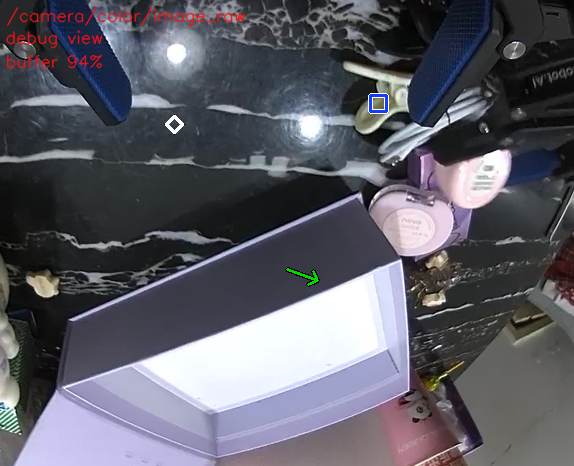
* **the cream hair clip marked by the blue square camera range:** 160 millimetres
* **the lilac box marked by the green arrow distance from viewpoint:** 174 millimetres
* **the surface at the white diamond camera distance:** 152 millimetres
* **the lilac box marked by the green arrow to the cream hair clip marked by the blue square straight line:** 96 millimetres
